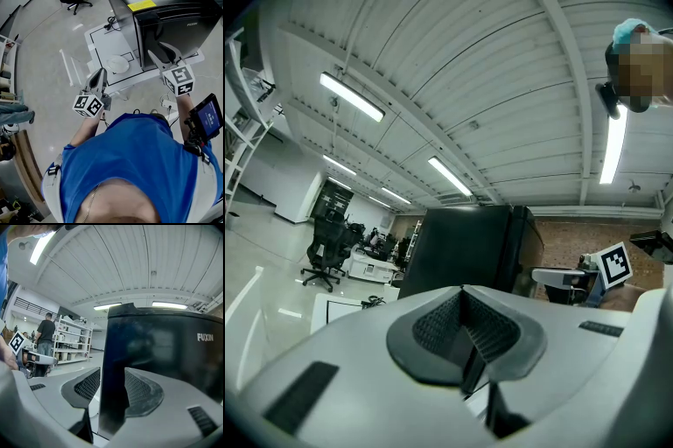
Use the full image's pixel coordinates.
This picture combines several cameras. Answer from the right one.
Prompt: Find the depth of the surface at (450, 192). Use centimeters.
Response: ~397cm

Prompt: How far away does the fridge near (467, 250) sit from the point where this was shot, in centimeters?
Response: ~32cm

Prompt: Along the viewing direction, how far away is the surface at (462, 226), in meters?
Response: ~0.36m

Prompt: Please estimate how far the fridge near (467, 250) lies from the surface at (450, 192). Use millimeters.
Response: ~3785mm

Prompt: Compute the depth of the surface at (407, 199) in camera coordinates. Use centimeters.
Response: ~474cm

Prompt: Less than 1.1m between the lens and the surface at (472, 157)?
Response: nope

